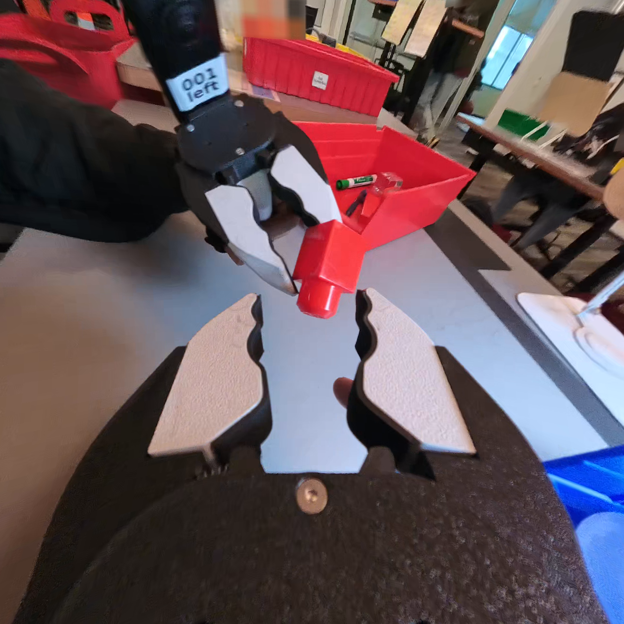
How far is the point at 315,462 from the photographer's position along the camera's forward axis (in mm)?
195

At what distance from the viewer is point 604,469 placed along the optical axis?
158mm

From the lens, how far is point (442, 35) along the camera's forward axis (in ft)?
8.117

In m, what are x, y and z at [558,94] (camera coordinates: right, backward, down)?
(1.409, -1.496, -1.244)

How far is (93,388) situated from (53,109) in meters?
0.257

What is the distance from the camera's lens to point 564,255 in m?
1.599

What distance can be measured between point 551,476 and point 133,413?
0.804 feet

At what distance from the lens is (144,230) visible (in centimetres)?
29.9

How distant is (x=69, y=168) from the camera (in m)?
0.255

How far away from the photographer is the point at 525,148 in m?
1.502

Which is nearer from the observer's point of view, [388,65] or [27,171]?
[27,171]

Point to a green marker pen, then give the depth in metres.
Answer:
[356,182], 0.527 metres

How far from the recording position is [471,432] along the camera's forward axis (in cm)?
6.4

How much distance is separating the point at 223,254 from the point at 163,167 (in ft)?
0.336

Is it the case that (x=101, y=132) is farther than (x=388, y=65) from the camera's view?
No

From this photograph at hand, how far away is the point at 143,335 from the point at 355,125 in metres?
0.488

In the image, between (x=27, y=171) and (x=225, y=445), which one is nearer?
(x=225, y=445)

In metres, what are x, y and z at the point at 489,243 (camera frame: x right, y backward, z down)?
(0.359, -0.530, -0.138)
